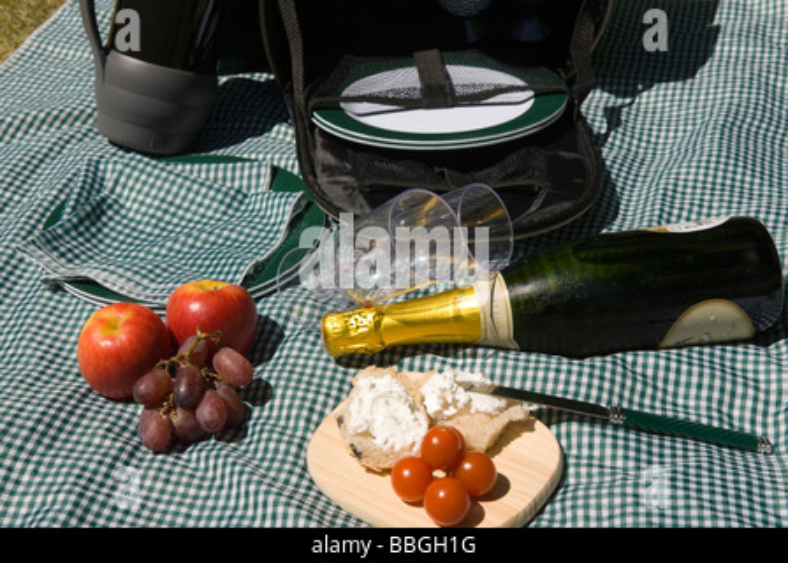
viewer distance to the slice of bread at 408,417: 81.4 centimetres.
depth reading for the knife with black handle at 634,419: 84.0 centimetres.
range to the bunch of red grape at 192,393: 84.3 centimetres.
